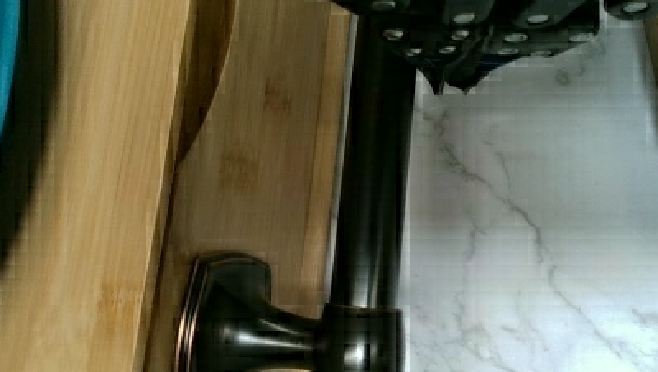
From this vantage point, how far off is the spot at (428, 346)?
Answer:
20.4 centimeters
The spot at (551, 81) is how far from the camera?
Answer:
19.8 centimeters
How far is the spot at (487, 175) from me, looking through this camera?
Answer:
20.2 centimeters
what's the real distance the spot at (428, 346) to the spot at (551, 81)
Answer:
11.6 centimeters
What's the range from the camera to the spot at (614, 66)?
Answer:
19.0 centimeters
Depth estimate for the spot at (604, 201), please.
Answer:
18.5 centimeters
